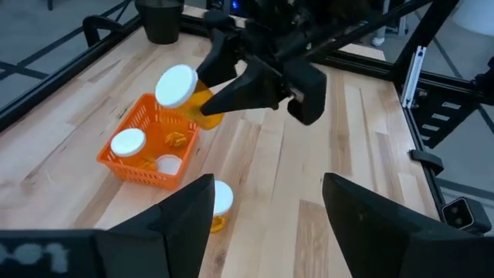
Which way and how far, on each of its three axes, should the hand travel to reach the round white cap located at [224, 193]?
Left 0.041 meters, then down 0.108 meters, then forward 0.168 meters

In the left-right direction, how far is the bottle located at [182, 93] from the fingers?
Left 0.071 meters

I need the approach-axis distance from the fingertips to the basket located at [143, 116].
Approx. 0.308 meters

Which way is the basket located at [143, 116] from the fingertips, left or right, and how far?
Left 0.188 meters

0.08 meters forward along the gripper axis — would that still leave it short of the bottle located at [182, 93]?
Yes

